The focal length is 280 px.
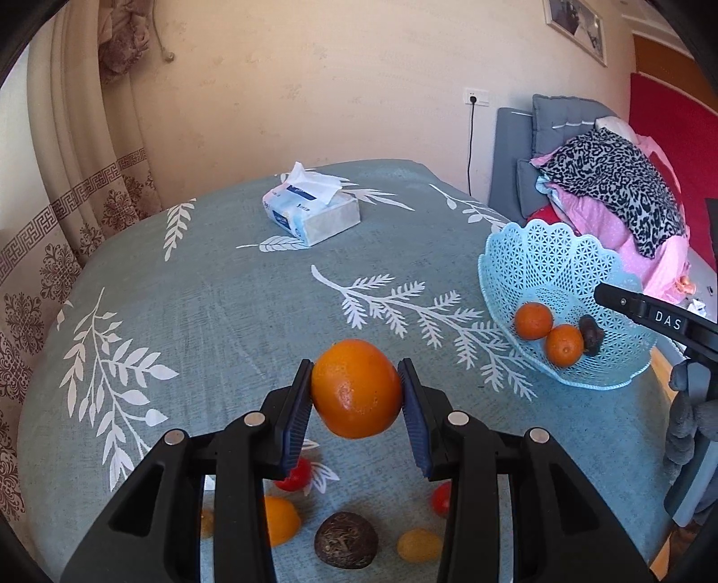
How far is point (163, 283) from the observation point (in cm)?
32.1

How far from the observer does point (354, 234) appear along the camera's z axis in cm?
37.1

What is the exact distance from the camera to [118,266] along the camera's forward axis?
355 mm

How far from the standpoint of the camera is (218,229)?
1.329 ft

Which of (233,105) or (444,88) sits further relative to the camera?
(444,88)

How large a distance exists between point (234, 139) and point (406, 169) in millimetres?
757

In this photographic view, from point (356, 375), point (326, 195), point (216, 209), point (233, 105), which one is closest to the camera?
point (356, 375)

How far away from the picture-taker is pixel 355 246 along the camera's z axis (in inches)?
13.87

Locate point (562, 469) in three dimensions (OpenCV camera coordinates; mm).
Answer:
(55, 46, 47)

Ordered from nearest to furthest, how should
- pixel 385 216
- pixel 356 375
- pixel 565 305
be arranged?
1. pixel 356 375
2. pixel 565 305
3. pixel 385 216

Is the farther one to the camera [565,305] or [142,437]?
[565,305]

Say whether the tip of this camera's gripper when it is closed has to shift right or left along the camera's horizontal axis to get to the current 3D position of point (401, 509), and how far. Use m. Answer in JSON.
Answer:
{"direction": "right", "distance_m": 0.031}

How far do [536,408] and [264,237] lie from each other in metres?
0.393

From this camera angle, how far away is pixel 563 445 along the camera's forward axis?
152 mm

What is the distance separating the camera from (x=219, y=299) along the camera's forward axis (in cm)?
29.4

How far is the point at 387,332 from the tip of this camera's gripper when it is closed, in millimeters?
128

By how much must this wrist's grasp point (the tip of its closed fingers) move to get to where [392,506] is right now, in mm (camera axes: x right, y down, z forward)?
(25, 105, 15)

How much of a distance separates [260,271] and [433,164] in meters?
1.226

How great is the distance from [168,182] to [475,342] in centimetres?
118.0

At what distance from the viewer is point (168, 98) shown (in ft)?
2.134

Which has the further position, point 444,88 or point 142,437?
point 444,88

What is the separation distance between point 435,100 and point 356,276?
1.207 metres

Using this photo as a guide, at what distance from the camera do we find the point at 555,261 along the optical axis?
0.901ft

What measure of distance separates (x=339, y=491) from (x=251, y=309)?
0.201 metres

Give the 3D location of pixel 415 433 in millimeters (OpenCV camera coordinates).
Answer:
(20, 45, 81)

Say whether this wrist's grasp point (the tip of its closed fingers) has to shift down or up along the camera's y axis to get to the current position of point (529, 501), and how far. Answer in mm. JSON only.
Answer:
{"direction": "down", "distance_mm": 17}

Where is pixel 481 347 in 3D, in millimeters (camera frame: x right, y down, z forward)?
(117, 47, 236)
